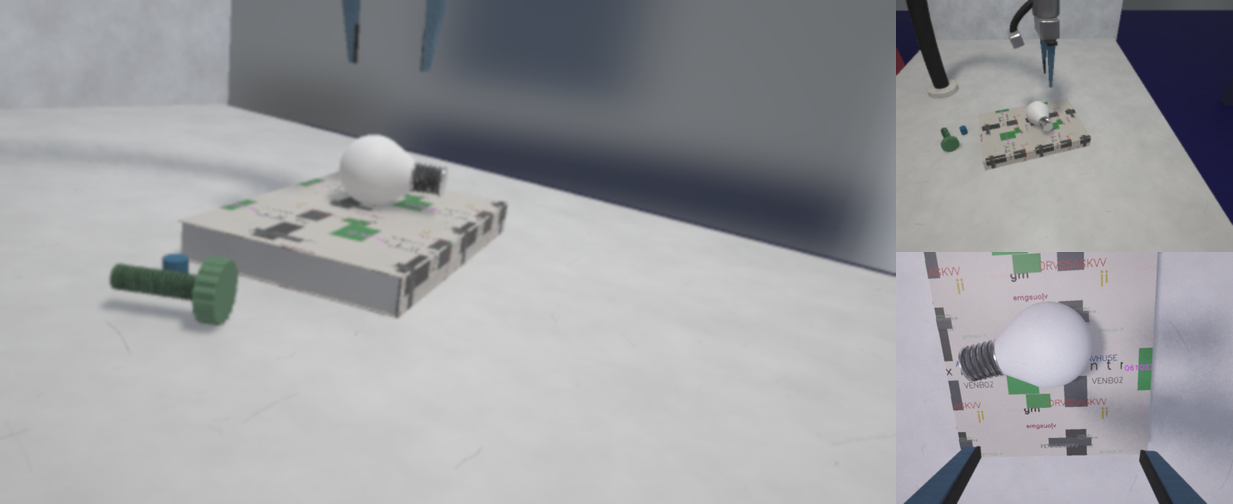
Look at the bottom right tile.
> Quick one: depth of the bulb at (x=1033, y=348)? Tell me briefly.
The scene depth at the bulb at (x=1033, y=348) is 141 mm.
> Is point (x=977, y=365) or the book at (x=1076, y=406) the nearer one? Use a full sentence.
When point (x=977, y=365) and the book at (x=1076, y=406) are compared by distance to the camera, the closer is point (x=977, y=365).
> For this image, is the camera closer to point (x=920, y=359) or not, when compared with point (x=999, y=361)?
Nope.
